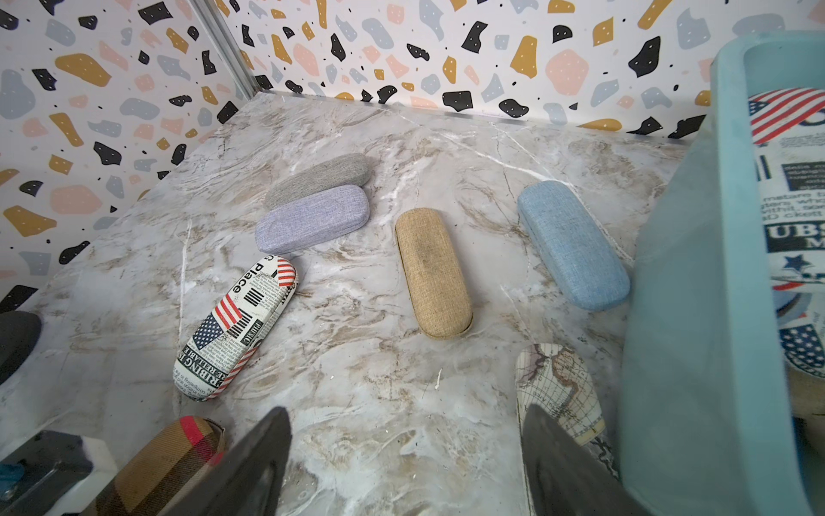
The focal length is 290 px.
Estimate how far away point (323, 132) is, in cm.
54.9
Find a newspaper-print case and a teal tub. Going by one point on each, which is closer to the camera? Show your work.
Newspaper-print case: at (236, 326), depth ≈ 31.8 cm
Teal tub: at (679, 335), depth ≈ 16.8 cm
Compare the depths: 16.8 < 31.8
Answer: teal tub
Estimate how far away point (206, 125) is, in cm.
66.6
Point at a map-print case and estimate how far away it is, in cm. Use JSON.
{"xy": [558, 388], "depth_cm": 22.8}
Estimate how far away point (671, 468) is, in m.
0.148
